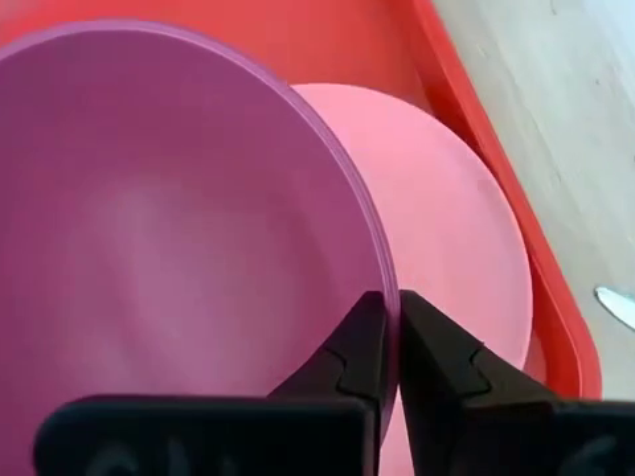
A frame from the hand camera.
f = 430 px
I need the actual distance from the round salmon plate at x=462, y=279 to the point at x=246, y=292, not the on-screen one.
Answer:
Close to 145 millimetres.
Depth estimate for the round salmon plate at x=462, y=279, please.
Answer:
The depth is 238 millimetres.
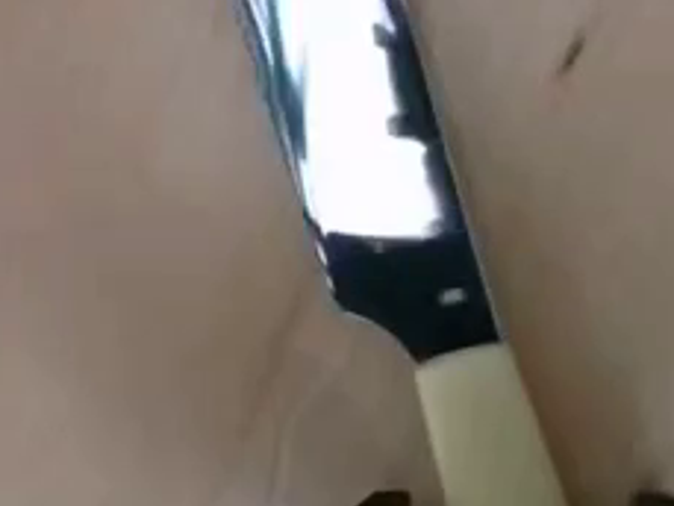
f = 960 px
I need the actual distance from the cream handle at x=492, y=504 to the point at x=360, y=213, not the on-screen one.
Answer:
Close to 32 millimetres.
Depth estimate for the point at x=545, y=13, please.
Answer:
The depth is 92 millimetres.
